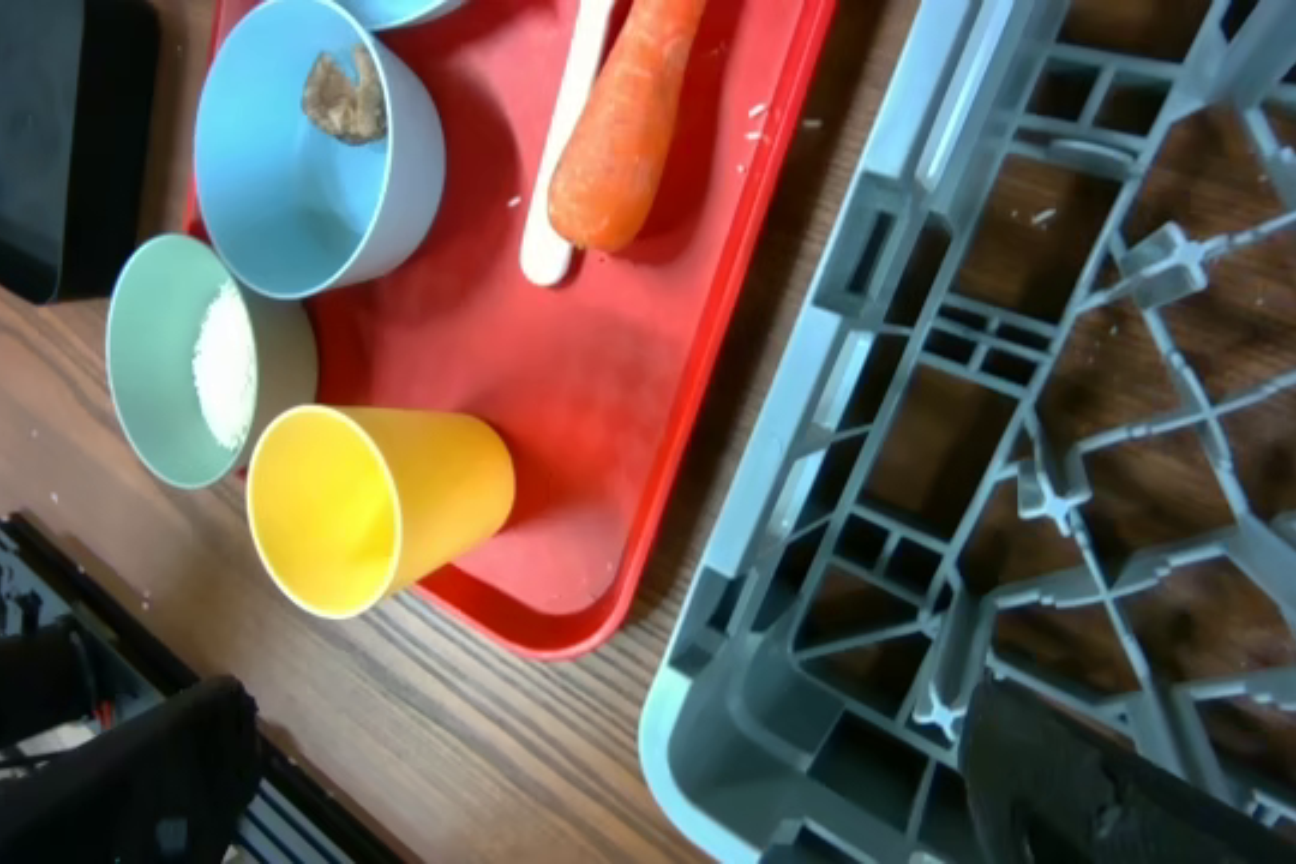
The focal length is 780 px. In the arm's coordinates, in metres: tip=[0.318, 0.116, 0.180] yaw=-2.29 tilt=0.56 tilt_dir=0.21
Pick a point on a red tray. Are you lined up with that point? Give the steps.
Red tray: at (570, 409)
Going straight down, the gripper lands at: (855, 490)
Error right in the image ≈ -0.116 m
Error up in the image ≈ 0.020 m
Image right, in the arm's axes = (cos(yaw), sin(yaw)) = (cos(-2.29), sin(-2.29)) = (-0.659, -0.752)
Image up, in the arm's axes = (-sin(yaw), cos(yaw)) = (0.752, -0.659)
Move = error right × image right + error up × image up = -0.116 × (-0.659, -0.752) + 0.020 × (0.752, -0.659) = (0.091, 0.074) m
Target = tip + move = (0.318, 0.116) + (0.091, 0.074) = (0.409, 0.190) m
Length of the move = √(0.091² + 0.074²) = 0.117 m
Lined up (within 0.02 m)? 0.117 ≥ 0.02, so no
